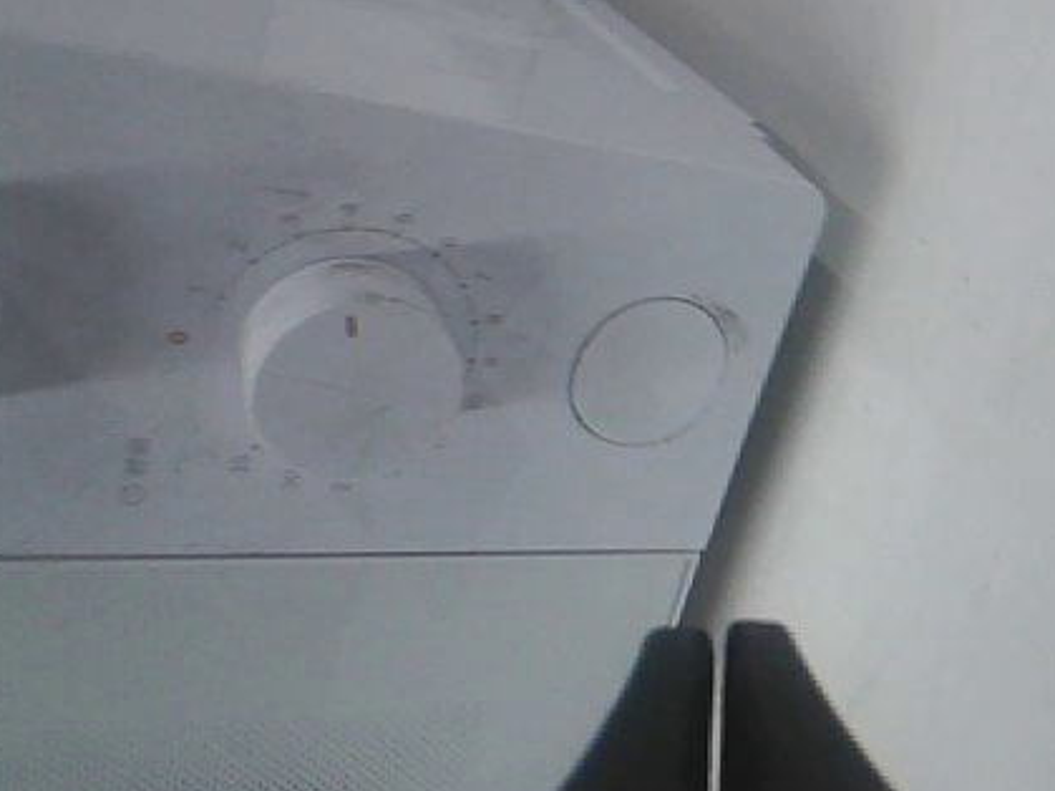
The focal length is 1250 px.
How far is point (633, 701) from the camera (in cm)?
10.0
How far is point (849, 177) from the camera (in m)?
0.28
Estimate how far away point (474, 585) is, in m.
0.27
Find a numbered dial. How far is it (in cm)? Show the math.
Pixel: (351, 361)
Endpoints: (242, 369), (464, 369)
Apparent span = 464 - 242 = 222 px
Physical span ≈ 3.7 cm
Depth = focal length · physical span / apparent span = 1250 · 3.7 / 222 = 20.8 cm
